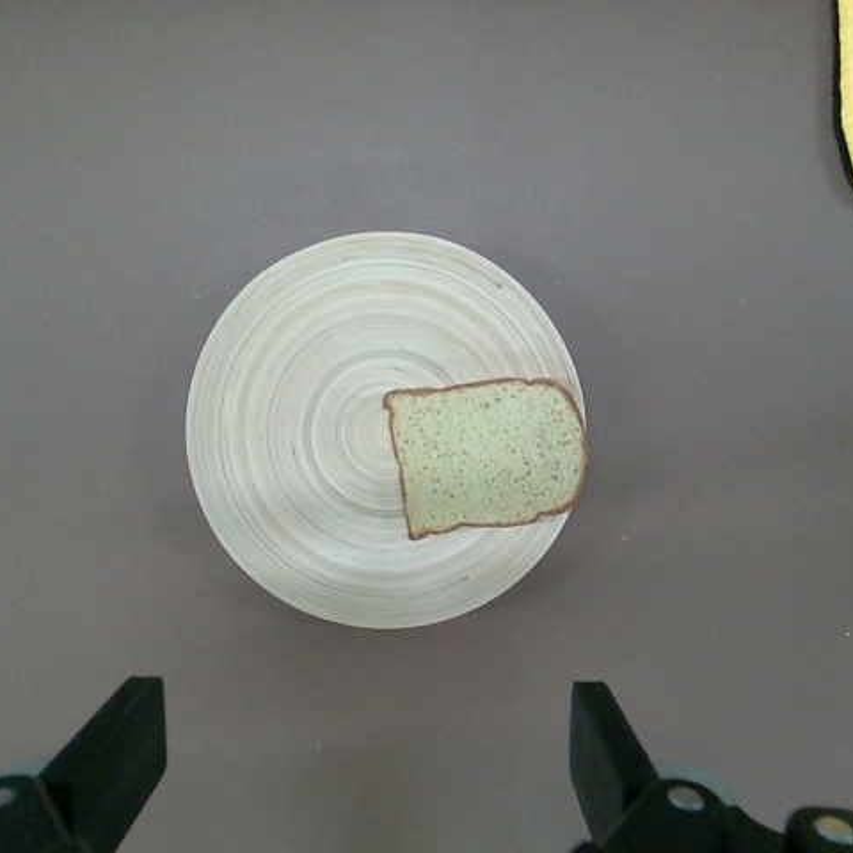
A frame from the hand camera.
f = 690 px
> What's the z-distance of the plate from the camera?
roughly 51.7 centimeters
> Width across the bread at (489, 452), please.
roughly 13.9 centimeters
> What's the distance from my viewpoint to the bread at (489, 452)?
roughly 50.9 centimeters
